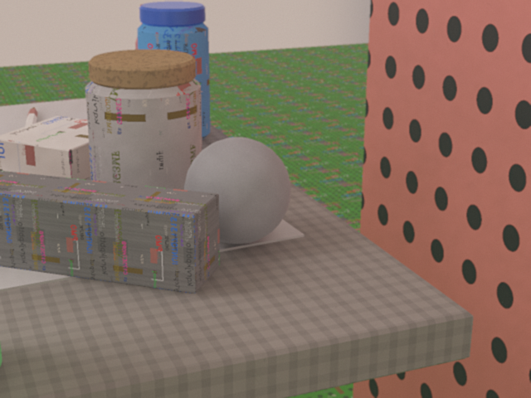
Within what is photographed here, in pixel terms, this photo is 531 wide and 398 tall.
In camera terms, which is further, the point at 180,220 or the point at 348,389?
the point at 348,389

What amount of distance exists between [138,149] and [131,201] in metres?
0.11

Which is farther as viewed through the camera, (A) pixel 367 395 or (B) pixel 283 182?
(A) pixel 367 395

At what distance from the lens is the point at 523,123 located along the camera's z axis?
0.76m

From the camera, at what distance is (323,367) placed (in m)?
0.44

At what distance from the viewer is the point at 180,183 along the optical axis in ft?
2.01

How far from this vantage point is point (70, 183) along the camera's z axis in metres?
0.52

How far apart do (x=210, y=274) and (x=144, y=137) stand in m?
0.13

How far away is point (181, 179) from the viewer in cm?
61.1

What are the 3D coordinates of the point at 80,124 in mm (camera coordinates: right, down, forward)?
(-152, -61, 722)

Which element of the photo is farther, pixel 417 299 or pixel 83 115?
pixel 83 115

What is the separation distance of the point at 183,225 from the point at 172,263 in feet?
0.08

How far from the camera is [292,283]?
1.654ft

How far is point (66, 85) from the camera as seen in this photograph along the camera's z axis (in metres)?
4.49

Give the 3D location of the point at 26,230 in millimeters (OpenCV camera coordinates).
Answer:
(-137, 18, 505)

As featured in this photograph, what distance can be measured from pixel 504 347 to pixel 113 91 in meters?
0.46

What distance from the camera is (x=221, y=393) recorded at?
424mm
